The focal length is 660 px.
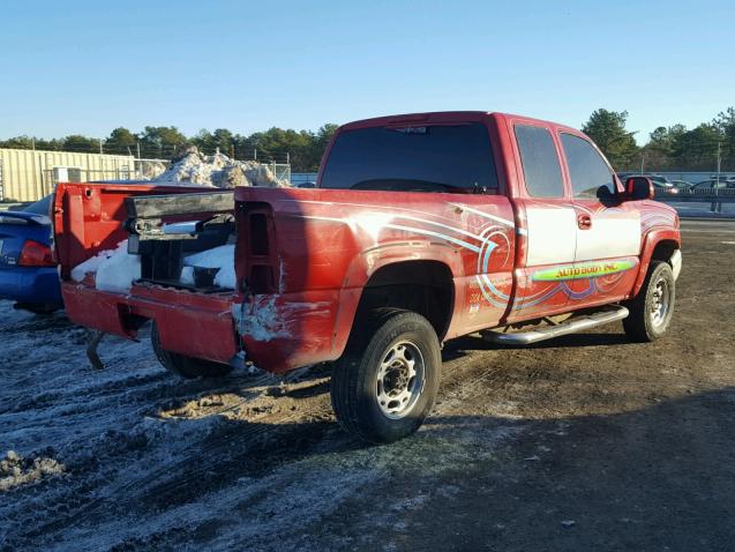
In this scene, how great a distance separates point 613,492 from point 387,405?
1.36 m

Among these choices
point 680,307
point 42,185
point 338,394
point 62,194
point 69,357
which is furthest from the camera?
point 42,185

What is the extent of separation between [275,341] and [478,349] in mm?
3465

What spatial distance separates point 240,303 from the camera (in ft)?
11.2

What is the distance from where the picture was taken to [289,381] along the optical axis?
5.30m

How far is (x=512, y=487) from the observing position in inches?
139

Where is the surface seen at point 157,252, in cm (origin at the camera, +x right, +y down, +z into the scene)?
(-139, -16, 438)

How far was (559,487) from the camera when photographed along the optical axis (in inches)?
140

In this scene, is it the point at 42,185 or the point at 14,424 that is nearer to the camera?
the point at 14,424

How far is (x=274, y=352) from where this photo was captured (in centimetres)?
340

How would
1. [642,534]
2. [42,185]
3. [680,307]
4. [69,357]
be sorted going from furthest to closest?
[42,185] → [680,307] → [69,357] → [642,534]

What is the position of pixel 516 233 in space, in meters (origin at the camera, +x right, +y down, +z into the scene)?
(1.07, -0.30, 4.75)

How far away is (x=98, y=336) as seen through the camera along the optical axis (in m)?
4.63

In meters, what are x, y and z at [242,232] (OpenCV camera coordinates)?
(-0.64, -0.22, 3.39)

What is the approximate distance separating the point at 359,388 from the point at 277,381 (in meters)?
1.67

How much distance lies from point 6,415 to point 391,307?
8.99ft

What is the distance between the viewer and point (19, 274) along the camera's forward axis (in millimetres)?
6499

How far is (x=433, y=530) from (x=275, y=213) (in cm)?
169

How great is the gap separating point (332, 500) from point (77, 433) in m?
1.86

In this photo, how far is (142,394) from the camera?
16.3ft

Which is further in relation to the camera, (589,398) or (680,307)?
(680,307)

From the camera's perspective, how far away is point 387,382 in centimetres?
412

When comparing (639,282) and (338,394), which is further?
(639,282)
